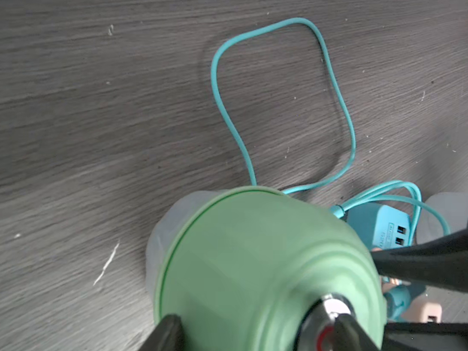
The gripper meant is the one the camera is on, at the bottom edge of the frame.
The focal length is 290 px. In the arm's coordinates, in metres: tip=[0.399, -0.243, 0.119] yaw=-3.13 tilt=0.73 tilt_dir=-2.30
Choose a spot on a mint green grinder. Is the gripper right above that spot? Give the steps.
Mint green grinder: pixel (258, 266)
Where the gripper would land: (253, 331)
Error right in the image ≈ -0.004 m
Error up in the image ≈ 0.023 m
Image right, in the arm's axes = (cos(yaw), sin(yaw)) = (cos(-3.13), sin(-3.13)) = (-1.000, -0.012)
Image up, in the arm's axes = (-sin(yaw), cos(yaw)) = (0.012, -1.000)
Move = error right × image right + error up × image up = -0.004 × (-1.000, -0.012) + 0.023 × (0.012, -1.000) = (0.004, -0.023) m
Target = tip + move = (0.399, -0.243) + (0.004, -0.023) = (0.403, -0.266) m
Distance to move = √(0.004² + (-0.023)²) = 0.023 m
Lined up (within 0.02 m)? 0.023 ≥ 0.02, so no
